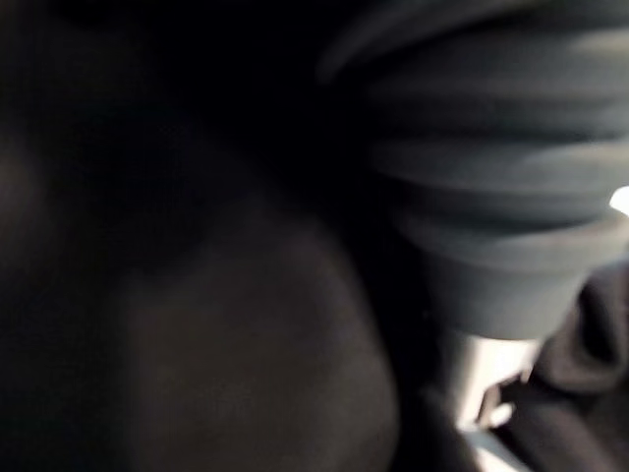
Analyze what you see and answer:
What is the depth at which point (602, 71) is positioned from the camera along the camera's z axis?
8.3 cm

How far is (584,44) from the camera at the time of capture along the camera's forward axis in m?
0.081
